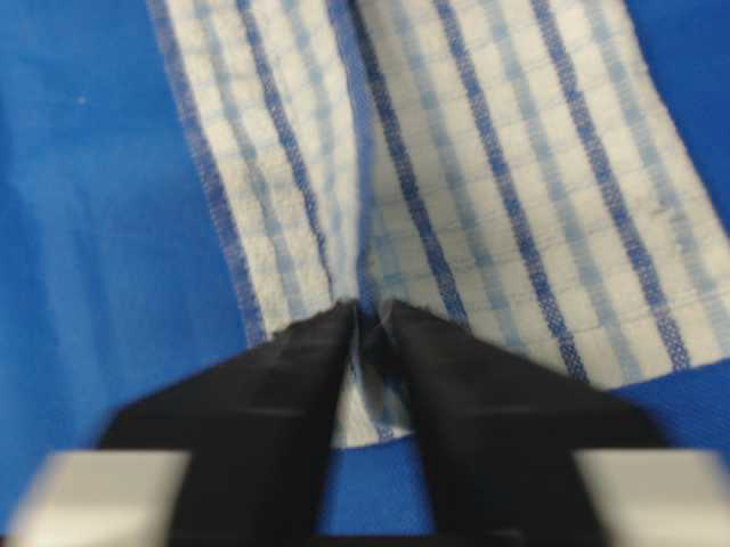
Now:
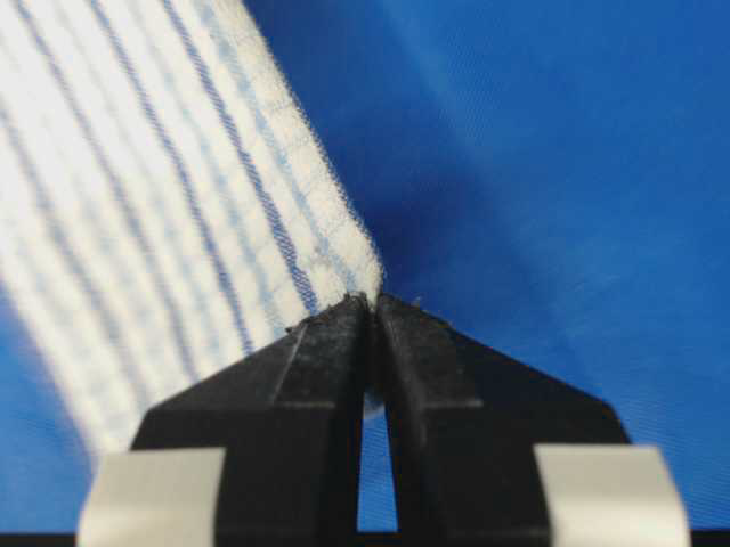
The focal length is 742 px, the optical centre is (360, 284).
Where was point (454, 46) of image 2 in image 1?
out of view
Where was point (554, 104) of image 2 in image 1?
out of view
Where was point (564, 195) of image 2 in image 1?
out of view
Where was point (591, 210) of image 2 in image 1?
out of view
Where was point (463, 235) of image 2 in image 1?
out of view
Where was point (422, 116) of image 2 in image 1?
out of view
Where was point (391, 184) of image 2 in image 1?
out of view
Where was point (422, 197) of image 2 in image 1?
out of view
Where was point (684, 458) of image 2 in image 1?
out of view
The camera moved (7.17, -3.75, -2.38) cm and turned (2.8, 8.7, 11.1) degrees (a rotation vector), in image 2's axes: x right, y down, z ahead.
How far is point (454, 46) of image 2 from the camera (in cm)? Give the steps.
Match in image 1: out of view, so can't triangulate
Estimated depth: about 26.9 cm
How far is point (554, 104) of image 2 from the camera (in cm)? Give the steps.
Match in image 1: out of view, so can't triangulate
Estimated depth: about 26.4 cm
